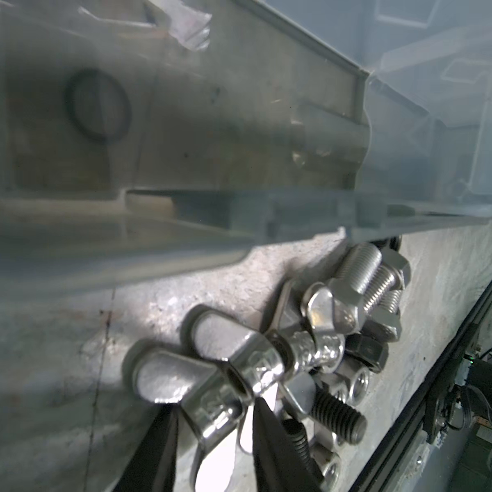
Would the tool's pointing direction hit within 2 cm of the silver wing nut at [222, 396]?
yes
